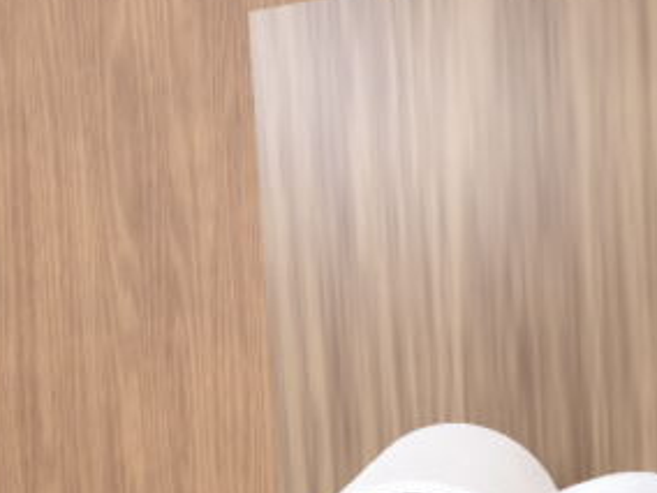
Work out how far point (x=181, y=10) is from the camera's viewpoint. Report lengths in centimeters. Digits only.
29.6
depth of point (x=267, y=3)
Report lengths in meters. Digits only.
0.284
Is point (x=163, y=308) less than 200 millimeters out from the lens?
Nope.
